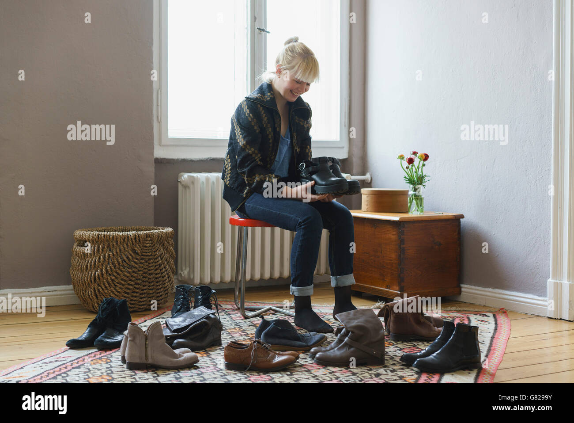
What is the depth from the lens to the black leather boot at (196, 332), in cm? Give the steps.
Opposite edges: (168, 336), (221, 323)
Actual size parallel to the image plane ≈ 19.0 cm
Size in pixels = √((221 − 168)² + (336 − 323)²) = 55 px
Focal length ≈ 550 px
Depth = focal length × actual size ÷ size in pixels = 550 × 19.0 ÷ 55 = 190.0 cm
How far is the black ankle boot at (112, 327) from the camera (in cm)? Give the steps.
Opposite edges: (126, 299), (101, 350)
Actual size parallel to the image plane ≈ 20.4 cm
Size in pixels = √((126 − 101)² + (350 − 299)²) = 57 px
Depth = focal length × actual size ÷ size in pixels = 550 × 20.4 ÷ 57 = 196.8 cm
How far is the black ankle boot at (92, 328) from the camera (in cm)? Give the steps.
Opposite edges: (113, 298), (70, 348)
Actual size parallel to the image plane ≈ 23.7 cm
Size in pixels = √((113 − 70)² + (348 − 298)²) = 66 px
Depth = focal length × actual size ÷ size in pixels = 550 × 23.7 ÷ 66 = 197.5 cm
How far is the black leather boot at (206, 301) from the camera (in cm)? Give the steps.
Opposite edges: (195, 287), (218, 317)
Actual size parallel to the image plane ≈ 15.2 cm
Size in pixels = √((218 − 195)² + (317 − 287)²) = 38 px
Depth = focal length × actual size ÷ size in pixels = 550 × 15.2 ÷ 38 = 220.0 cm
